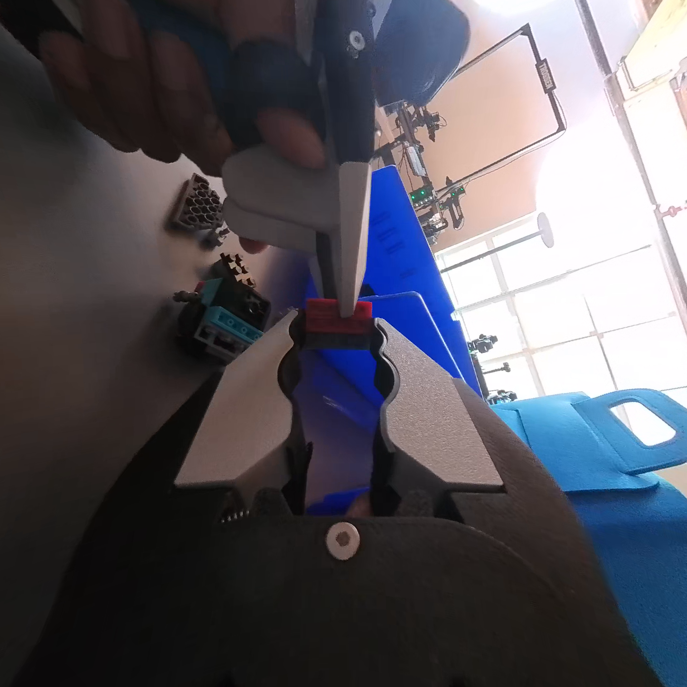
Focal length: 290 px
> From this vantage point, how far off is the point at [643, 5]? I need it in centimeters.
about 255 cm
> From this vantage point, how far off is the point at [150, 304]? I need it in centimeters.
about 14 cm
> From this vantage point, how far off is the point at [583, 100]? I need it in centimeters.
about 292 cm
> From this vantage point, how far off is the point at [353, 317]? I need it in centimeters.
about 14 cm
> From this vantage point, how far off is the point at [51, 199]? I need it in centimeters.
about 11 cm
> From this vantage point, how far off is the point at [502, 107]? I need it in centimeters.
about 308 cm
